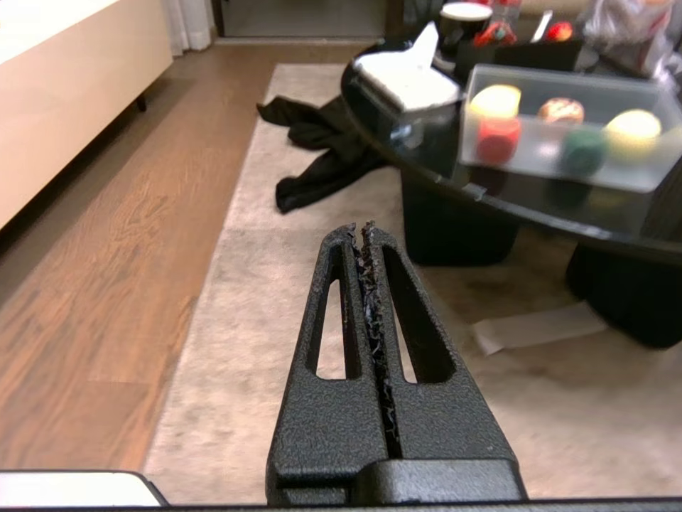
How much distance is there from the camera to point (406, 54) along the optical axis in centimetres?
84.3

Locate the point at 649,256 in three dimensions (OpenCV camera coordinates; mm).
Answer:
(336, 0, 526)

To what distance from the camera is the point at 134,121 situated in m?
1.696

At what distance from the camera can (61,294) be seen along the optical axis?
1.019 metres

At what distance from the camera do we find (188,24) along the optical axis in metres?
2.224

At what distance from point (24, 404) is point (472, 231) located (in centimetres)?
94.5

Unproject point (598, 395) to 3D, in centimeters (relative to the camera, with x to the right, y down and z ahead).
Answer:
(46.0, 25.0, 85.9)

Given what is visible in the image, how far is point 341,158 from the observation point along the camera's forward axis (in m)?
1.357

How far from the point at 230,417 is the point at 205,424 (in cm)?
4.3

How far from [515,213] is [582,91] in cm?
26.1

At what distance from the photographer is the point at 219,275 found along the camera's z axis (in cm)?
107.4

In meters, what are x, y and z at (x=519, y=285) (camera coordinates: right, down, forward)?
(0.396, 0.065, 1.065)

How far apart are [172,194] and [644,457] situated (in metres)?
1.231

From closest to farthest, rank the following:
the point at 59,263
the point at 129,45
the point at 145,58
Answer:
the point at 59,263 < the point at 129,45 < the point at 145,58

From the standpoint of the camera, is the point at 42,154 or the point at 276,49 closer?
the point at 42,154

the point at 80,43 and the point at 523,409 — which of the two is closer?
the point at 523,409

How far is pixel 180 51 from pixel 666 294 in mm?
2223

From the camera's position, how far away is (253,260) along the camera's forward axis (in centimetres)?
111.6

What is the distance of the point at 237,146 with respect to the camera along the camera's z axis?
1562 mm

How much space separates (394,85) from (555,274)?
0.605 metres

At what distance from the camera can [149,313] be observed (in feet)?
3.229

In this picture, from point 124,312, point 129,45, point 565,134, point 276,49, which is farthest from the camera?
point 276,49

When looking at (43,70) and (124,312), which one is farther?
(43,70)
